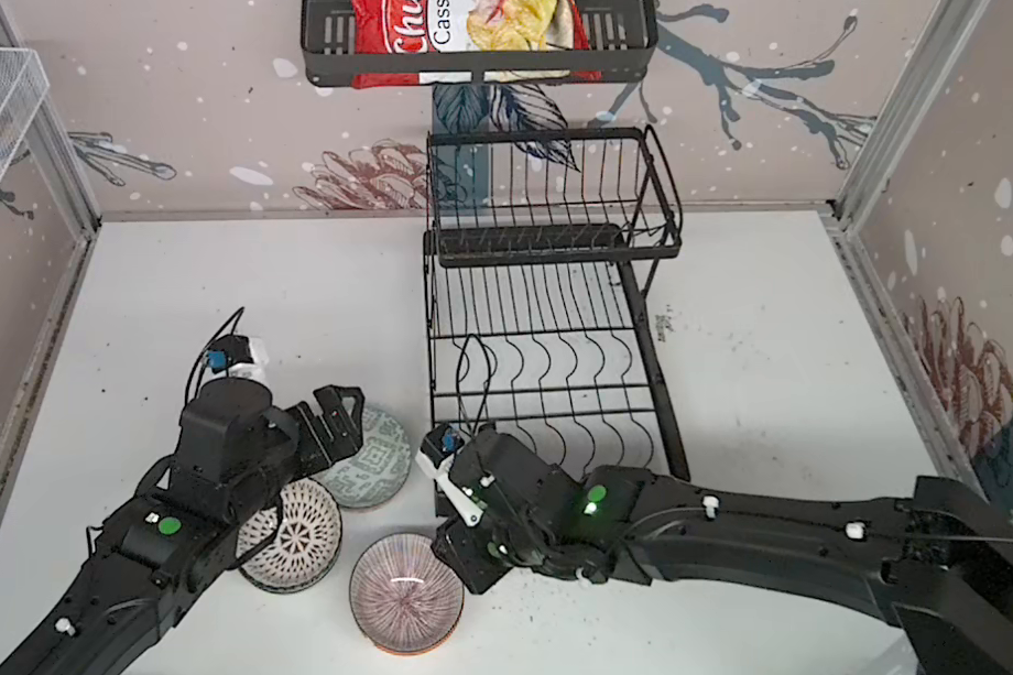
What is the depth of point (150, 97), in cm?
111.0
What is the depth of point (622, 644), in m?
0.834
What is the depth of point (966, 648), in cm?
42.4
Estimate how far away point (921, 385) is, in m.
1.087
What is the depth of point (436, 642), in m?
0.779
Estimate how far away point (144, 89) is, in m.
1.101
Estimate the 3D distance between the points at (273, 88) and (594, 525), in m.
0.753
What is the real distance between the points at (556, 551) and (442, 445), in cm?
16.4
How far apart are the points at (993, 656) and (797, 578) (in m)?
0.102
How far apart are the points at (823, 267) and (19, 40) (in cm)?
116.5
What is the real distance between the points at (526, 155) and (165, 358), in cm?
60.0
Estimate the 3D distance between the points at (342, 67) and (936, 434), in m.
0.884
